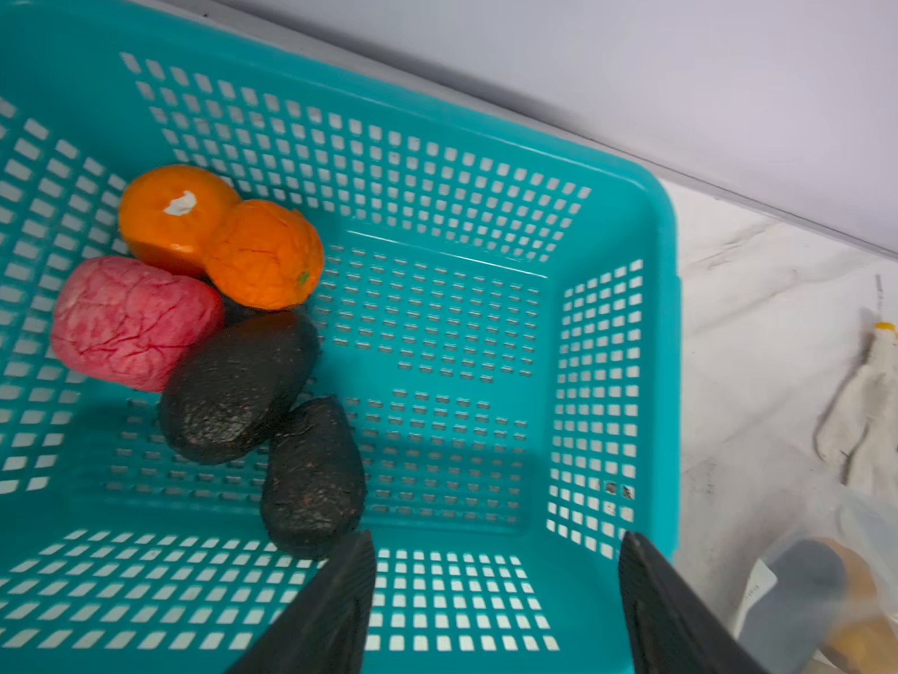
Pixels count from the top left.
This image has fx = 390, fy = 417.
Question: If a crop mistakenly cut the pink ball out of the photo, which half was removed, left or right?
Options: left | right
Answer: left

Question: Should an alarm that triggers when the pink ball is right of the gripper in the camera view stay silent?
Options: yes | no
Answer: yes

